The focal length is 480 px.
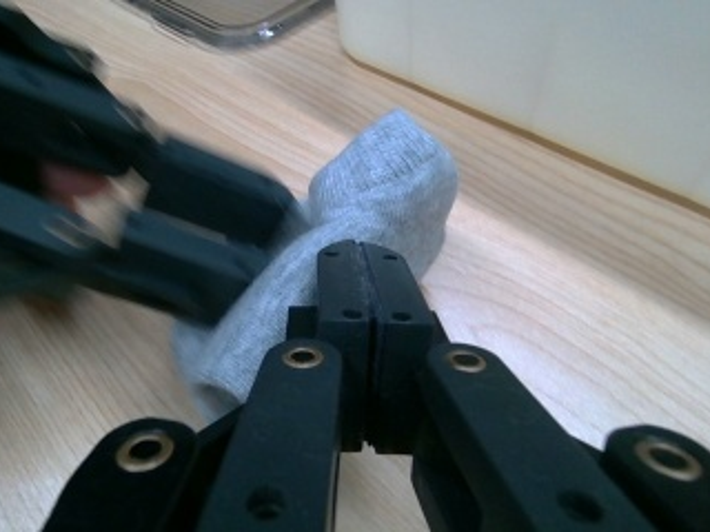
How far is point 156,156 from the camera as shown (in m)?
0.107

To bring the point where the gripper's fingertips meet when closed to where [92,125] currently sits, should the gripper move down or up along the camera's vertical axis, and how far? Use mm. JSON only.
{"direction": "up", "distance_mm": 42}

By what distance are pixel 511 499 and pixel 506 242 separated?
12.4 cm

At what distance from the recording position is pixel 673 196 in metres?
0.169

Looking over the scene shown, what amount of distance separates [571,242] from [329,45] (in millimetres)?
157

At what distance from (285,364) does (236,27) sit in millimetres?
244

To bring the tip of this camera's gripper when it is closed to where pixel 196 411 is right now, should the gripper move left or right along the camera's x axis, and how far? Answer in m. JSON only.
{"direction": "left", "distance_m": 0.044}

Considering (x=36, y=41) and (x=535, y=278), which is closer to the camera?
(x=36, y=41)

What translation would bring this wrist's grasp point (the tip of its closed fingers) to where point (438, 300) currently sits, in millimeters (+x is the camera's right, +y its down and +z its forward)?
(26, 2, 38)

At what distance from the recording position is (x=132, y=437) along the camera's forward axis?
5.5 centimetres

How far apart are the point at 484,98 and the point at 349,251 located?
0.130 m

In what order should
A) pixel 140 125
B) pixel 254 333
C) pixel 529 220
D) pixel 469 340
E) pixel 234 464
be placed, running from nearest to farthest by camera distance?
pixel 234 464 → pixel 254 333 → pixel 140 125 → pixel 469 340 → pixel 529 220

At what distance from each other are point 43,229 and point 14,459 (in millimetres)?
79

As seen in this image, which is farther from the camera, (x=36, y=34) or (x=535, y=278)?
(x=535, y=278)

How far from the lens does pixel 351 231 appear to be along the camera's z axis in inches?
3.76

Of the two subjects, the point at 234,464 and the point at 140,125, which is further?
the point at 140,125

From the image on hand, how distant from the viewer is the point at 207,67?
0.239 metres

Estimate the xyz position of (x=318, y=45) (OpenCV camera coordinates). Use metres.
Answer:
(-0.019, -0.113, 0.245)

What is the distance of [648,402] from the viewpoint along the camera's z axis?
0.130 m

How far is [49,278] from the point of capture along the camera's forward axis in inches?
3.62

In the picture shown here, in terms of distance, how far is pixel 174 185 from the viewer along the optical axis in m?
0.109

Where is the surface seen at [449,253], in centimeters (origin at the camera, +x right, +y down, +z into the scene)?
(3.1, -0.4, 16.2)

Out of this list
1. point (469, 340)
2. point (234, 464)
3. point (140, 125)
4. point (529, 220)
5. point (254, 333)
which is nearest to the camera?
point (234, 464)

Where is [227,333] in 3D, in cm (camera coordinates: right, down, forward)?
(-2.5, 1.3, 9.2)

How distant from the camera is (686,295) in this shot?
0.149 meters

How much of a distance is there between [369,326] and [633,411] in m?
0.092

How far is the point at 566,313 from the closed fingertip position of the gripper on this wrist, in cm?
7.1
